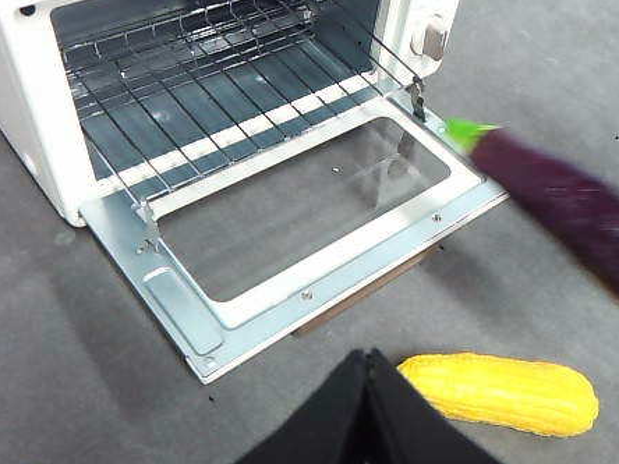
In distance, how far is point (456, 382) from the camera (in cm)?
39.2

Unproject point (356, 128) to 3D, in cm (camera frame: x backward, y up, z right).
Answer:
(-58.5, 9.6, 4.3)

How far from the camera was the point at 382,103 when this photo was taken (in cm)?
55.1

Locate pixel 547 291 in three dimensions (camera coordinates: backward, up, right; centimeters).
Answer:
(-48.8, -4.8, 18.8)

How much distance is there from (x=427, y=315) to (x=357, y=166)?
0.157 m

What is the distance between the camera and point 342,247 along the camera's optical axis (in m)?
0.444

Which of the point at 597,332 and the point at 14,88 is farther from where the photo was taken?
the point at 597,332

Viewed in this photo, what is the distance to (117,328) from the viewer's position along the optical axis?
44.3cm

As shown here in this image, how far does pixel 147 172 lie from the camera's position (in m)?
0.469

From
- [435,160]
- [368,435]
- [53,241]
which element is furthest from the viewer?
[435,160]

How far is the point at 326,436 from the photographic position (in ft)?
0.301

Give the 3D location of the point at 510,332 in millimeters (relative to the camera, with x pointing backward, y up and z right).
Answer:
(-463, -75, 151)

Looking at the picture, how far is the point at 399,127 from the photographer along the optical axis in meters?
0.544

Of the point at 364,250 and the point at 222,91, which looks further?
the point at 222,91

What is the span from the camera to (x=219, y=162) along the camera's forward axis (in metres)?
0.494

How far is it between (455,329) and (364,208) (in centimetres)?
13.0

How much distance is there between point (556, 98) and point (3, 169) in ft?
1.700

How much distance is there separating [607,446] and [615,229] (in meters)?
0.201

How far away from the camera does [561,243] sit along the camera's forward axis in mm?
314

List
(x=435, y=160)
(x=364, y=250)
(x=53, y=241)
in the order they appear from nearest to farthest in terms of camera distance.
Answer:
(x=364, y=250) → (x=53, y=241) → (x=435, y=160)

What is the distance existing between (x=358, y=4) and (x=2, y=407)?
0.408 m

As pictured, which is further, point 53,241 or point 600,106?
point 600,106

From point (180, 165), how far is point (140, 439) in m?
0.197
